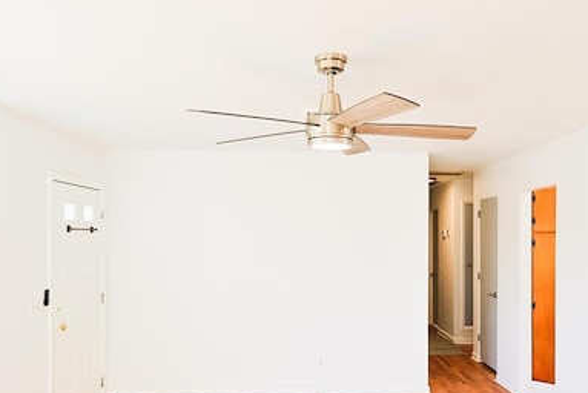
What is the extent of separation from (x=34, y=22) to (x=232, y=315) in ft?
10.9

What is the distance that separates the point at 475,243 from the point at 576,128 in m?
2.63

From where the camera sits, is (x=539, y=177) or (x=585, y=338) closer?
(x=585, y=338)

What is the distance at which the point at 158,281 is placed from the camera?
4.78 metres

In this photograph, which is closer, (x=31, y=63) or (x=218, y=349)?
(x=31, y=63)

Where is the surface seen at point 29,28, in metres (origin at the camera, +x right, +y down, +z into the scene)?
(-1.06, -0.67, 2.07)

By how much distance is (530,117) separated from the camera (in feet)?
10.5

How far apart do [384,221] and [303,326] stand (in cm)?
136

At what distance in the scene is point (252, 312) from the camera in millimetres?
4716

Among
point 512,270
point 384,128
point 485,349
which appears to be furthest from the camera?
point 485,349

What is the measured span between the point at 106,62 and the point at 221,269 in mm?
2737

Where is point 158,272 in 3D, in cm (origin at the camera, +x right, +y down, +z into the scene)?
(-135, 79, 479)

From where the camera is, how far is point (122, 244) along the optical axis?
15.8 feet

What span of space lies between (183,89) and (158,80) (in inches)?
6.6

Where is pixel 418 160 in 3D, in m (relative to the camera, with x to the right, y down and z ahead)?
(1.28, -0.36, 4.68)

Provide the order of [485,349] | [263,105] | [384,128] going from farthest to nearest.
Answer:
[485,349] → [263,105] → [384,128]

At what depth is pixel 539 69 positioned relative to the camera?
229 cm

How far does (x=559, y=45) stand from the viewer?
198cm

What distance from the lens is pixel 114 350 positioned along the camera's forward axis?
4.73 metres

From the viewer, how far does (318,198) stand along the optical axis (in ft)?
15.7

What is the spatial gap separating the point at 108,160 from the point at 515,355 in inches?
179

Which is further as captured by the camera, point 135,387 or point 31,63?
point 135,387

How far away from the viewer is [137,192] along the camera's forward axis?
16.0 ft
